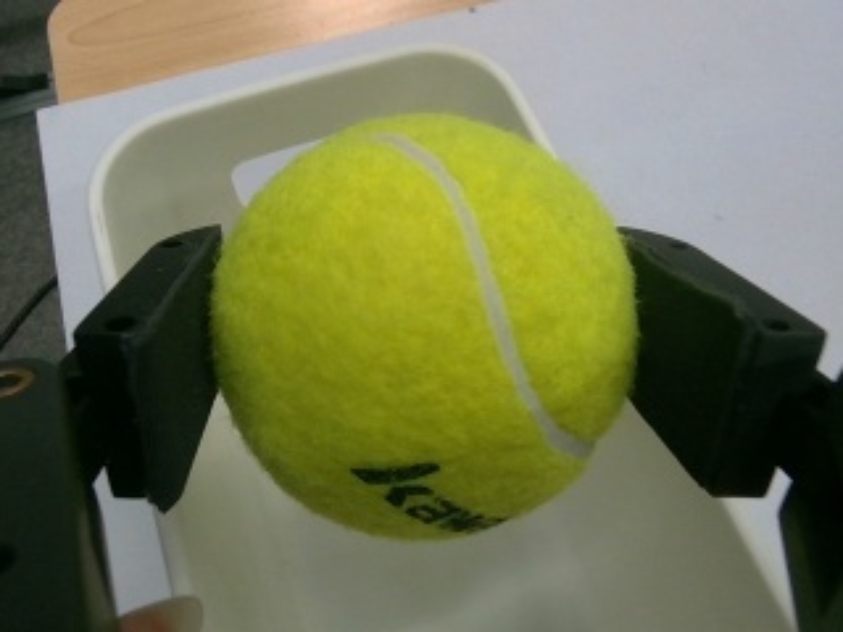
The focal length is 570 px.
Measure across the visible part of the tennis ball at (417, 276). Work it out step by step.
Actual size: about 5.2 cm
Edge pixels: (397, 120), (452, 535)
Size in pixels = sqrt((452 - 397)^2 + (535 - 120)^2) = 419 px
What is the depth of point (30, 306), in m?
0.946
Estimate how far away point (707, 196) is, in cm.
23.2
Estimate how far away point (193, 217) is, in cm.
15.7
